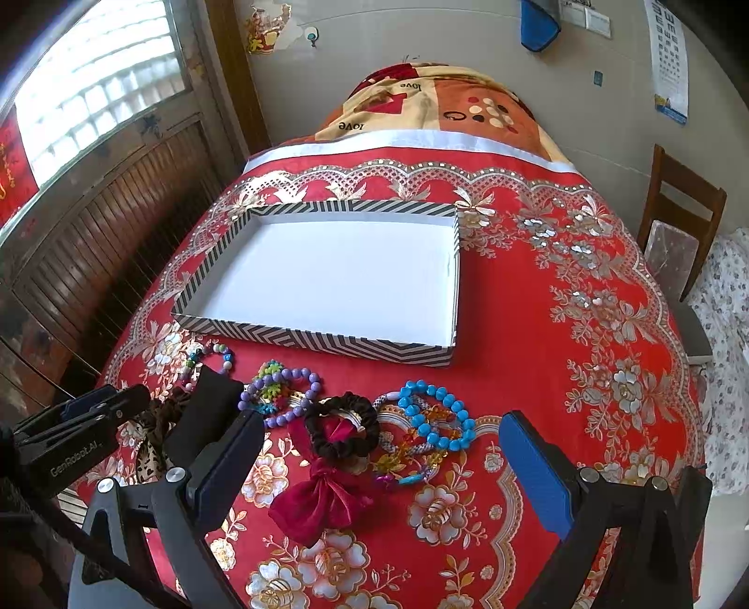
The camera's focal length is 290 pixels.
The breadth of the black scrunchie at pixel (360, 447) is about 0.054 m.
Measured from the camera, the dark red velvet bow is 0.184 m away.
